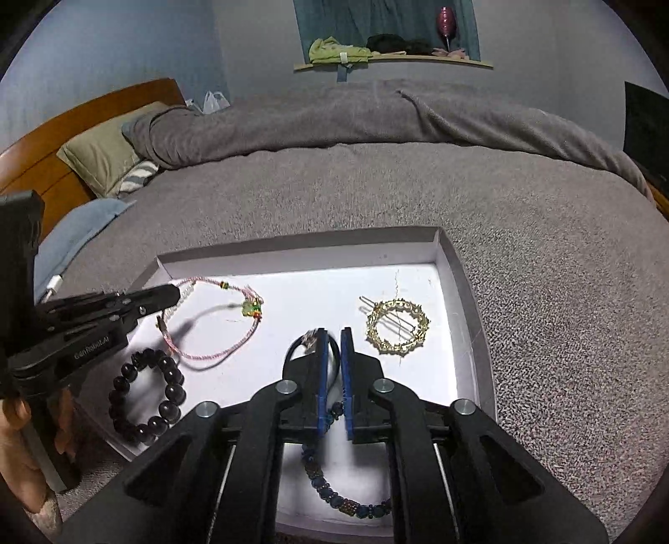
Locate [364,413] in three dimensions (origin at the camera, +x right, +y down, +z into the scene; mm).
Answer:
(10, 43, 71)

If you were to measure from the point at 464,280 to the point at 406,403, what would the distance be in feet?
0.313

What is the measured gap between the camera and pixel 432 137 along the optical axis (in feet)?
1.585

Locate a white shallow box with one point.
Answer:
[464, 293]

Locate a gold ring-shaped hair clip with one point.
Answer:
[397, 324]

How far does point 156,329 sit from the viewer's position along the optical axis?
202mm

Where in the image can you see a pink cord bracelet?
[246,339]

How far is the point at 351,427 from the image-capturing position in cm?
6.6

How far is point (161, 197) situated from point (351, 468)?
70.0cm

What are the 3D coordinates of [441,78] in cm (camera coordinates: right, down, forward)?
(86.3, -154.0, 145.0)

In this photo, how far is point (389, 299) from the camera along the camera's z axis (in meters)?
0.183

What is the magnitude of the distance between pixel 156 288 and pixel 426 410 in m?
0.193

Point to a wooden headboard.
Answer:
(83, 113)

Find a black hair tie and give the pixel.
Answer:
(292,347)

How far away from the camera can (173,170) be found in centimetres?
76.3

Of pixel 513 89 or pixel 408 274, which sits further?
pixel 513 89

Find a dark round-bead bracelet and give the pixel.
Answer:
(148, 395)

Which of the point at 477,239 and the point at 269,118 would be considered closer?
the point at 477,239

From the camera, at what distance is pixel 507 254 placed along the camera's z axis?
0.636 feet

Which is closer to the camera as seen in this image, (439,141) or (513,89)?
(439,141)

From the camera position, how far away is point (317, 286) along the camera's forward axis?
0.682ft

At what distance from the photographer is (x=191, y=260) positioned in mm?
240

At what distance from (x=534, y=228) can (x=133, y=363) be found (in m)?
0.417
